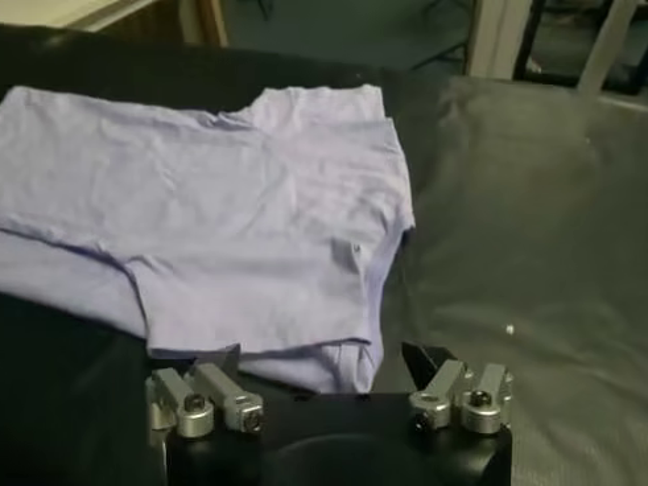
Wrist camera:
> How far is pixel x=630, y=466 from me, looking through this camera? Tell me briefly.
Maybe 24.8cm.
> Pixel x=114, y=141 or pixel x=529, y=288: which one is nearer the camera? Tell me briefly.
Pixel x=529, y=288, by the look of it.
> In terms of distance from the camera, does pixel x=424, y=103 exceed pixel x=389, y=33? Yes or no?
No.
